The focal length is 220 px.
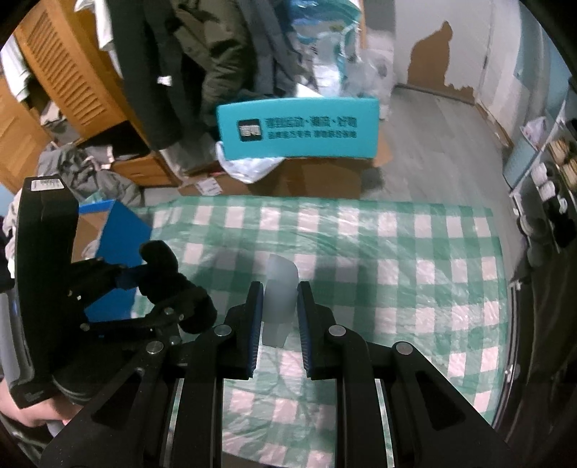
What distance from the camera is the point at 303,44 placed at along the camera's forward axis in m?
0.318

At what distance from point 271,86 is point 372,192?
1.772 ft

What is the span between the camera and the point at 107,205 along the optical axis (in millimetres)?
319

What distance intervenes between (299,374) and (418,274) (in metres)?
0.214

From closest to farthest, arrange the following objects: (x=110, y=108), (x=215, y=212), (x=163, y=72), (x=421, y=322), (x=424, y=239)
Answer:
1. (x=421, y=322)
2. (x=424, y=239)
3. (x=215, y=212)
4. (x=163, y=72)
5. (x=110, y=108)

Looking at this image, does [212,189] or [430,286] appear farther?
[212,189]

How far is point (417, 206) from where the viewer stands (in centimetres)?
29.4

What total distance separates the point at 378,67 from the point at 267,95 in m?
0.258

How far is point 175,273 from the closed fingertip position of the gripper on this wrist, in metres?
0.102

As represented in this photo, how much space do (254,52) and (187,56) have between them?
195 mm

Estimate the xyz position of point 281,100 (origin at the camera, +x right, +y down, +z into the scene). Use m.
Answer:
(0.004, -0.261, 0.386)

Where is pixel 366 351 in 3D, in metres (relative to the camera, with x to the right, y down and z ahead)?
(0.030, 0.041, 0.064)

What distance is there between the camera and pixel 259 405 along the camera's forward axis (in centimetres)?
22.9

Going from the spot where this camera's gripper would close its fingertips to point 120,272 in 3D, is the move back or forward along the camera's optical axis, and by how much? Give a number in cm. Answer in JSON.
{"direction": "forward", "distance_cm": 2.1}

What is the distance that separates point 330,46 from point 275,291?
1.470 feet

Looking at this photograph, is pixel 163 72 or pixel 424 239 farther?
pixel 163 72

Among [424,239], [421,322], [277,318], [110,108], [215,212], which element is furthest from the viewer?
[110,108]

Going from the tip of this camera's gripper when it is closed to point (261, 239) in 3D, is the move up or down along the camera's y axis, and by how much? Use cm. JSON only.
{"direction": "up", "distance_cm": 2.7}

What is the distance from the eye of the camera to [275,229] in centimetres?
34.1

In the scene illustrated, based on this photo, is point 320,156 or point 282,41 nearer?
point 282,41

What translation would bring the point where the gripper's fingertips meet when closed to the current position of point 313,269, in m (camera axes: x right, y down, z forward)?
(0.047, 0.015, 0.181)

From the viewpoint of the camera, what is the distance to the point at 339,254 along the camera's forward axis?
309 millimetres

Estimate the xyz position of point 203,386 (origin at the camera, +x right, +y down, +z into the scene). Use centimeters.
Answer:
(-2.2, 4.4, 5.0)

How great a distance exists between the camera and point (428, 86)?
1.017 metres

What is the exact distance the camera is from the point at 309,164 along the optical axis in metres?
0.501

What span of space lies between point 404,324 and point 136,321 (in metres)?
0.303

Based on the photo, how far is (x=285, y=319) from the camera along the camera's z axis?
4.66 inches
